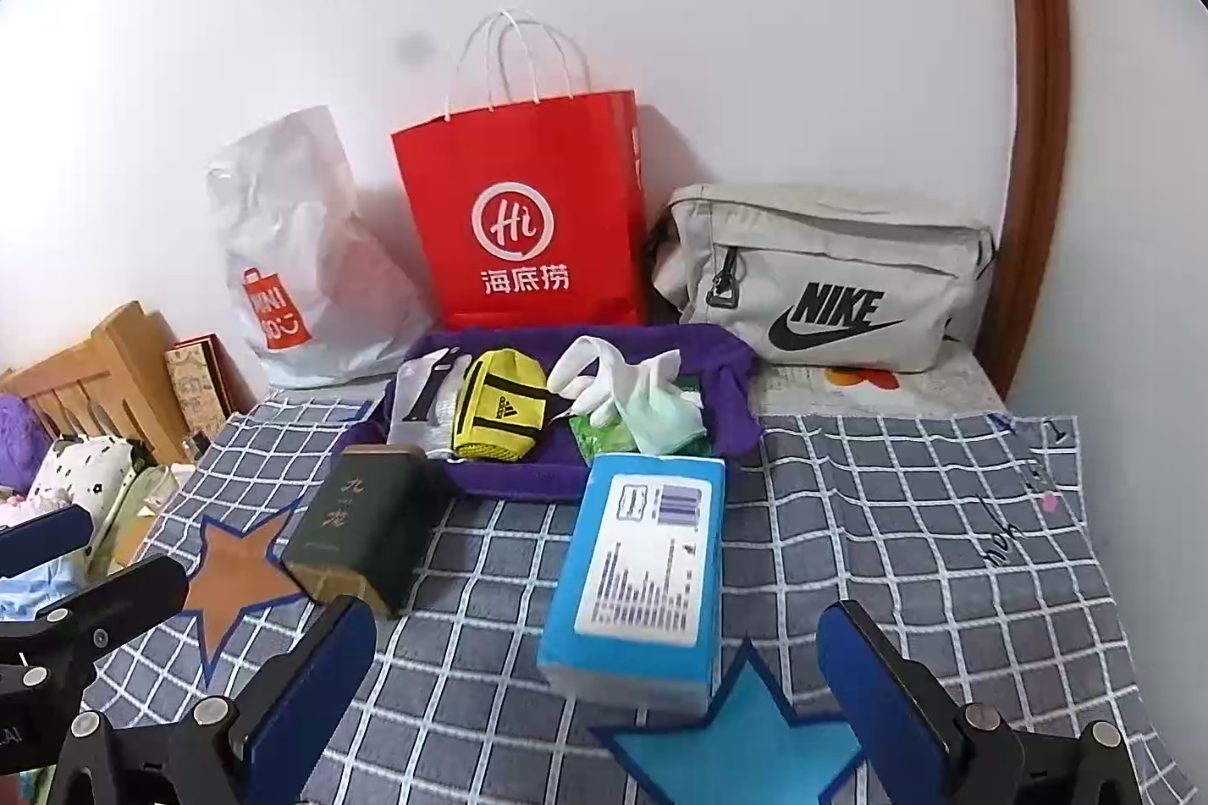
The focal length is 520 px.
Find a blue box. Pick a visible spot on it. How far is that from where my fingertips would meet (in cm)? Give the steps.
Where the fingertips would meet: pixel (601, 595), depth ~ 12.9 cm
Blue box: pixel (637, 571), depth ~ 28.4 cm
Forward = object depth - fingertip depth = 28.4 - 12.9 = 15.5 cm
Right of the fingertips ~ 2.2 cm
Down from the fingertips ~ 3.0 cm
Distance = sqrt(forward**2 + right**2 + down**2) = sqrt(15.5**2 + 2.2**2 + 3.0**2) = 15.9 cm
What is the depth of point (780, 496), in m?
0.381
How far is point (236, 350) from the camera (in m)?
0.780
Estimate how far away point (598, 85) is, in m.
0.470
